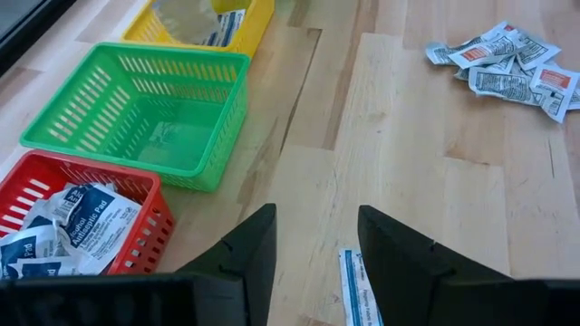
To get the red plastic bin @ 43,171 over to the yellow bin @ 146,32, would it have to go right or left in the image? Return JSON.
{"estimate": "right"}
If the green bin @ 146,110 were picked up and set down at the blue-striped white packet @ 361,311, which way would it have moved across the image: left or right? Return JSON.
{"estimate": "right"}
Down or up in the picture: which way must the green bin @ 146,110 go to end up at the blue-striped white packet @ 361,311? Return JSON.
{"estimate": "down"}
hey, quick one: if someone slid the green bin @ 146,110 over to the blue-striped white packet @ 361,311, would it be getting closer to the camera or farther from it? Return JSON.
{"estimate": "closer"}
Which vertical direction in the frame gets the red plastic bin @ 43,171 over to the yellow bin @ 146,32? Return JSON.
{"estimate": "up"}
If the gripper picked up the blue-striped white packet @ 361,311, would it bring it closer to the camera or farther from the camera to place it at the yellow bin @ 146,32? Return JSON.
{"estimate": "farther"}
